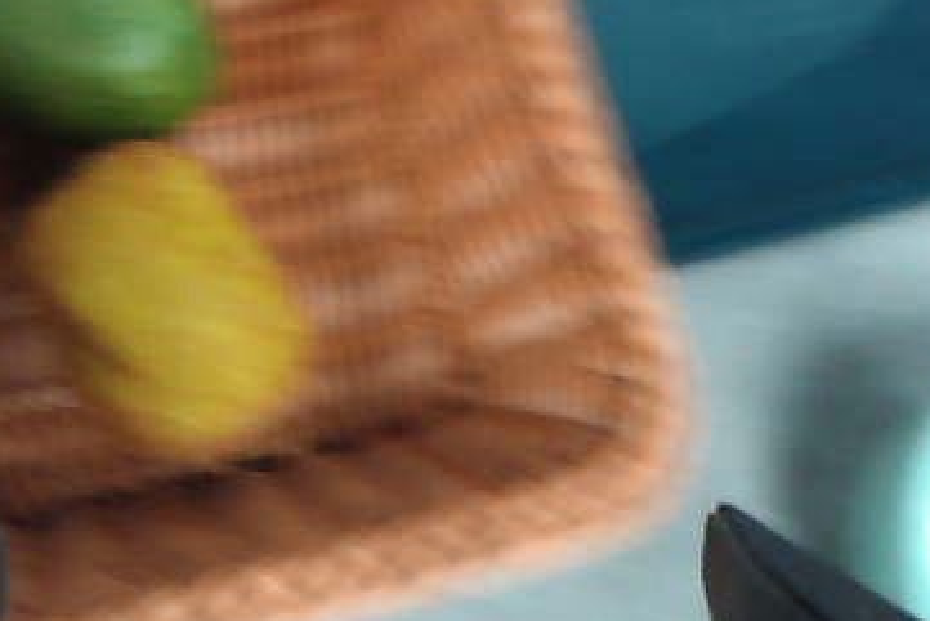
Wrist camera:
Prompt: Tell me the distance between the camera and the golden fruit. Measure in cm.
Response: 24.6

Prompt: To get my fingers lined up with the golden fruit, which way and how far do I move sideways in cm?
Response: 4.2 left

